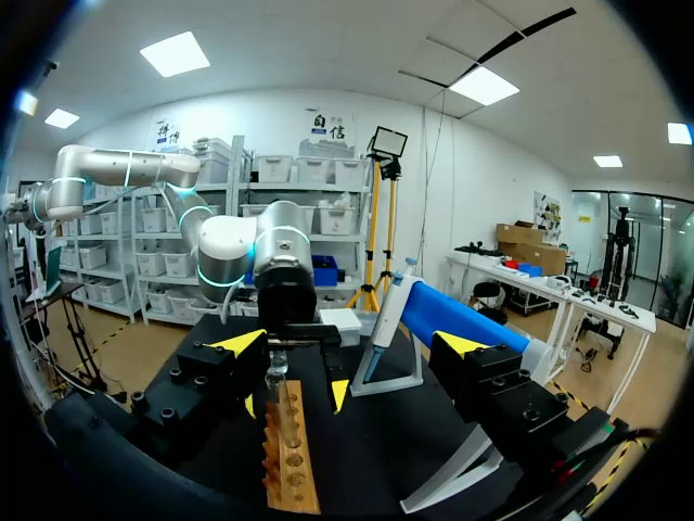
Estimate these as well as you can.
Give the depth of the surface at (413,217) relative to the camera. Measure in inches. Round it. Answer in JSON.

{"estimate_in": 102}

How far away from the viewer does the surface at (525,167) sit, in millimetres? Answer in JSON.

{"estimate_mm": 2940}

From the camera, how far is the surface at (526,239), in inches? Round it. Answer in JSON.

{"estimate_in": 104}

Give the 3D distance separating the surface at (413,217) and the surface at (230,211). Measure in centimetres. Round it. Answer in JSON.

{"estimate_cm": 195}

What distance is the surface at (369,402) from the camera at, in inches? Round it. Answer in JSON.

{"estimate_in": 16}

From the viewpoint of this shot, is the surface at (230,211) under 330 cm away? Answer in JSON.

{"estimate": true}

